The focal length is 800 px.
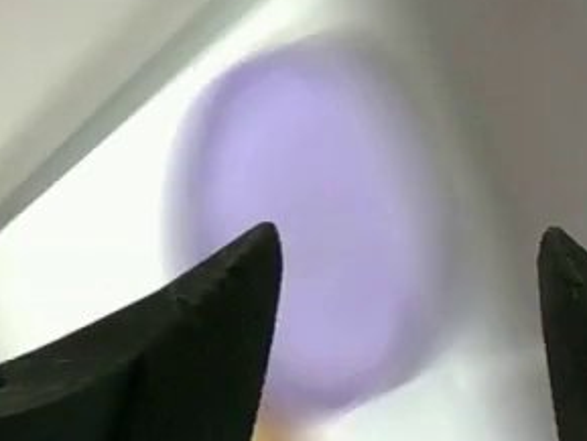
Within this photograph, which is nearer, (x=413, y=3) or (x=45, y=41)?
(x=413, y=3)

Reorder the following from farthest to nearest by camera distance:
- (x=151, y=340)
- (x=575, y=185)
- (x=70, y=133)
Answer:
(x=70, y=133) > (x=575, y=185) > (x=151, y=340)

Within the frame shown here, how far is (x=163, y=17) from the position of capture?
1.704 ft

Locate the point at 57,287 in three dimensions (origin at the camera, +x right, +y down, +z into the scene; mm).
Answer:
(-201, 56, 750)

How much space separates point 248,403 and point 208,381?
0.080ft

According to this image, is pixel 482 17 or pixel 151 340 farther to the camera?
pixel 482 17

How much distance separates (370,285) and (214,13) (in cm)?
21.3

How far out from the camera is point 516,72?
35.2 cm

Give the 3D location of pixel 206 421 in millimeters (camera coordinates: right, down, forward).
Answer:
(-11, 26, 112)

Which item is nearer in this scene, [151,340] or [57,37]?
[151,340]

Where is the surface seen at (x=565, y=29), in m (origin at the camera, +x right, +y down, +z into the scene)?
(0.118, -0.083, 0.329)

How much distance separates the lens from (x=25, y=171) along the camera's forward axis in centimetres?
75.8

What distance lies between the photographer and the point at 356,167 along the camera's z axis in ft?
1.444

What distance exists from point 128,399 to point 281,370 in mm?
434

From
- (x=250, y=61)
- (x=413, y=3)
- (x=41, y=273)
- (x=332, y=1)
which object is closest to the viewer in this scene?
(x=413, y=3)

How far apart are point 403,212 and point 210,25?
0.208 meters

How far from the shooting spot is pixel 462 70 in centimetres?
37.6

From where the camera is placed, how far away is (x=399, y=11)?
1.327ft

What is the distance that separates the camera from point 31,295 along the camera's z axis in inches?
31.44

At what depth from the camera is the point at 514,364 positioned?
373 millimetres

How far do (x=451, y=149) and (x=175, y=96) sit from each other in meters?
0.255

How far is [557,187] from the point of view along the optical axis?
342 mm

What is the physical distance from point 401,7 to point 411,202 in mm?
101
